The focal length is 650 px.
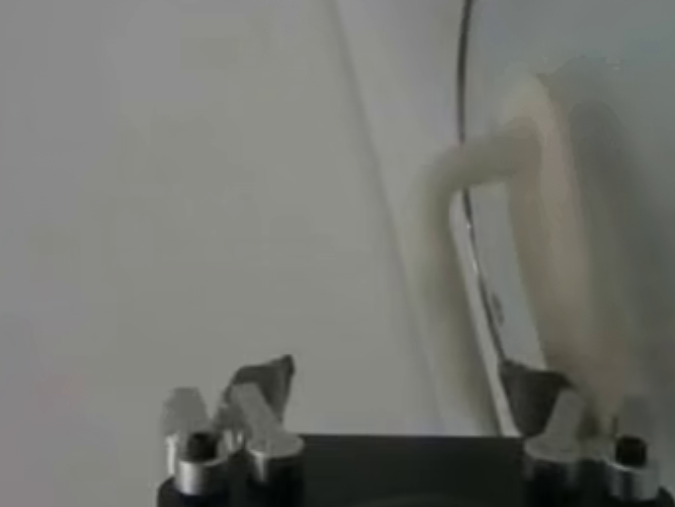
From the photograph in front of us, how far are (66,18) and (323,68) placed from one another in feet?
0.72

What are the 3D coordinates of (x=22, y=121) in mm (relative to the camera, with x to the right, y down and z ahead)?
(-256, -108, 538)

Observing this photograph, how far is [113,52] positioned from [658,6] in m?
0.47

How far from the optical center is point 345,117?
541 millimetres

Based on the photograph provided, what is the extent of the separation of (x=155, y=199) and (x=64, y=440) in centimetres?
20.0

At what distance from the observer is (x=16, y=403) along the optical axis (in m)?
0.52

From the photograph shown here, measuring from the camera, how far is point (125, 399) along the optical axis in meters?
0.53

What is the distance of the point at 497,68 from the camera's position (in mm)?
278

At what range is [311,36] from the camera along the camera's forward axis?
535 mm

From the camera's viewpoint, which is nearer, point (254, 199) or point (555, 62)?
point (555, 62)

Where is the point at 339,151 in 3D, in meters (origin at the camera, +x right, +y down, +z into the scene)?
(0.002, -0.086, 0.542)

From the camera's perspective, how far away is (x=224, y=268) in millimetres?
543

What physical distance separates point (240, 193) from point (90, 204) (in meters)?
0.12

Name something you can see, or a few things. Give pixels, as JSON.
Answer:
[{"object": "handle", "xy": [569, 246]}]

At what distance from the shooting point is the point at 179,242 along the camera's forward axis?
1.779 feet

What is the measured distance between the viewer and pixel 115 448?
0.53 meters
